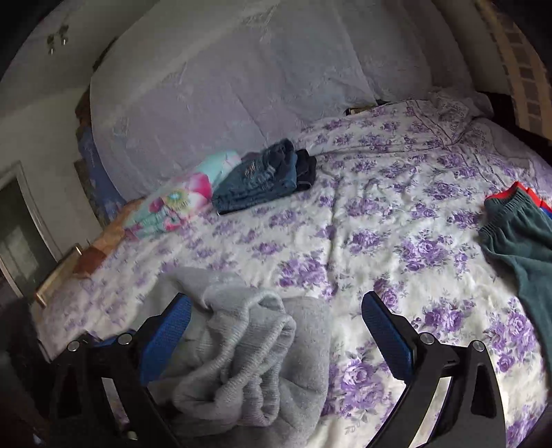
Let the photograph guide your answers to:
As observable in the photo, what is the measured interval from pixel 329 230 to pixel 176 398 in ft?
0.96

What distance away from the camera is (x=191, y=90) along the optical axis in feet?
2.28

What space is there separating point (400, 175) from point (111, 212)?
70.37 inches

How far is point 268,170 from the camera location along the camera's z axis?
0.47 meters

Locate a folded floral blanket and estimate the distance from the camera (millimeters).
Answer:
[179,203], 564 millimeters

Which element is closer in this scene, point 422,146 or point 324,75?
point 422,146

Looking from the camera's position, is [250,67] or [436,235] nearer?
[436,235]

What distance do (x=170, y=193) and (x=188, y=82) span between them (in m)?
0.54

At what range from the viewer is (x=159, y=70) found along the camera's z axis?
639mm

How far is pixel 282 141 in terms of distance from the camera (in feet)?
1.63

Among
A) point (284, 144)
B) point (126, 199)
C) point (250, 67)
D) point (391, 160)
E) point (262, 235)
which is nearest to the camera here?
point (262, 235)

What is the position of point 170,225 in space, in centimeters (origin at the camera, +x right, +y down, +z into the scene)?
(-31.9, -2.8, 57.5)

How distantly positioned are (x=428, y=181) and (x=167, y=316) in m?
0.44

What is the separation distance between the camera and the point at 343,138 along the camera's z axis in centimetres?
56.0

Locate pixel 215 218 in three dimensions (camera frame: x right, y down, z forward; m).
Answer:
(-0.170, -0.044, 0.560)

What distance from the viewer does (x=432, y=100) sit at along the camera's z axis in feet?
1.43

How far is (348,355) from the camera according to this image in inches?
6.15

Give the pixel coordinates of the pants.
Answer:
(242,358)

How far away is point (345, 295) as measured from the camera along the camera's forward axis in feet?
0.70
